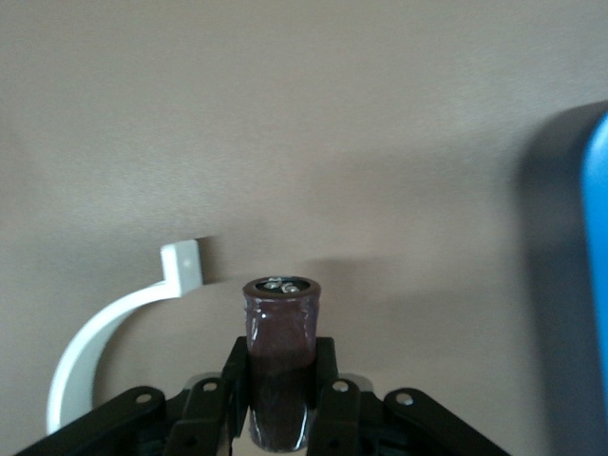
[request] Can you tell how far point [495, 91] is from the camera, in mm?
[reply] About 173 mm
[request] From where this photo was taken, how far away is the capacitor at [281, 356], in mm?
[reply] About 135 mm
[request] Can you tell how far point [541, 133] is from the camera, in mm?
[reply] About 174 mm
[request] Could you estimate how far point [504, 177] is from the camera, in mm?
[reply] About 178 mm
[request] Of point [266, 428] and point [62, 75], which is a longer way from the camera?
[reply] Point [62, 75]
